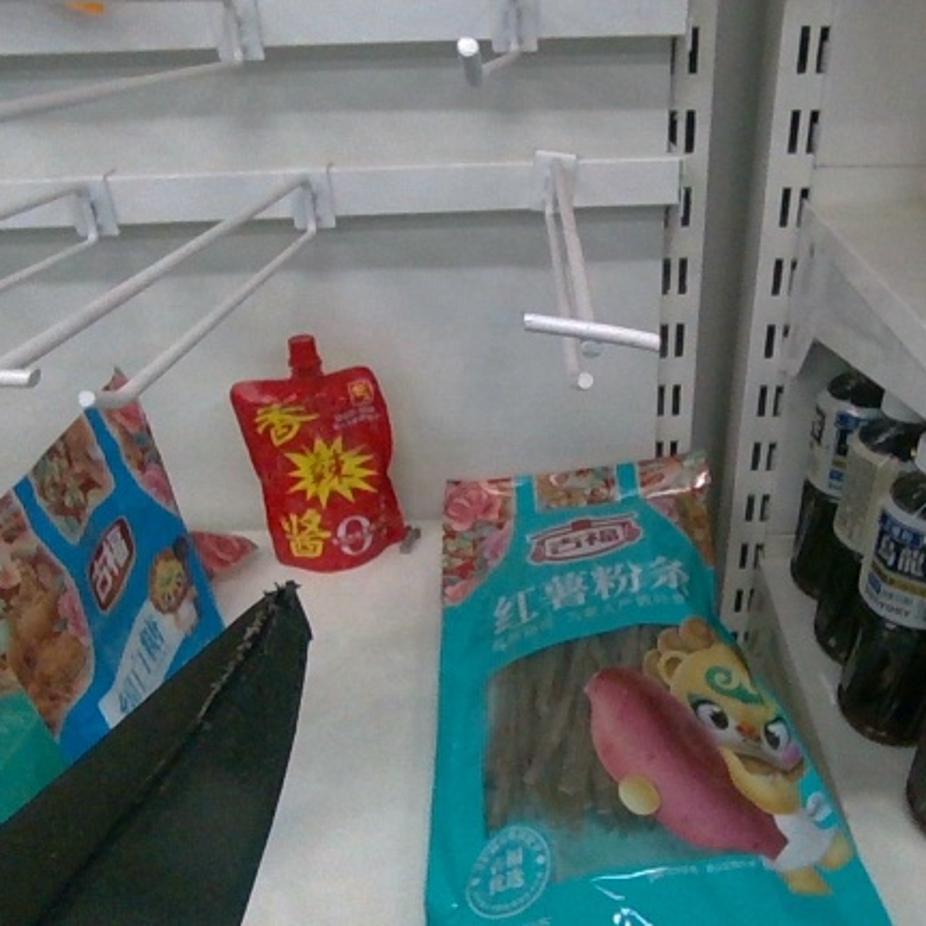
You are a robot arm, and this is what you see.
[request] How far past the fingertips, in the pointing direction, is the snack bag at (x=624, y=780)?
A. 7.5 inches
B. 12.6 inches
C. 4.5 inches
[reply] A.
[request] How much do I need to move up or down, in my own frame, to center the gripper on the snack bag at (x=624, y=780)?
A. up 11.1 inches
B. down 11.1 inches
[reply] B.
